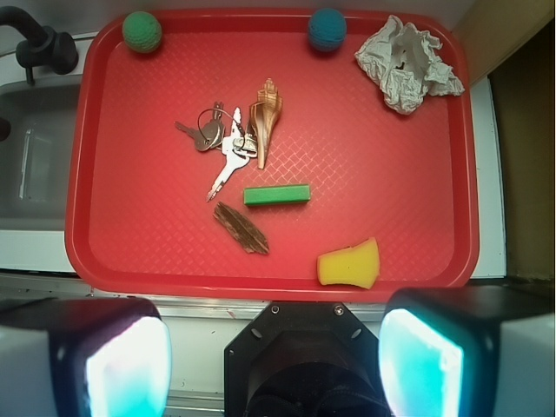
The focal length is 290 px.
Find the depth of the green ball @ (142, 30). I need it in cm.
28.6
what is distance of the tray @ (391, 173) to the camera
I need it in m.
0.295
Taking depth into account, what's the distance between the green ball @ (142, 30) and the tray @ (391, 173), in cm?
30.0
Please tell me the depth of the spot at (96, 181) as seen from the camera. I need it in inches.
12.0
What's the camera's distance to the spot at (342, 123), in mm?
301
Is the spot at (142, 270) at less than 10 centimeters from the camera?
No
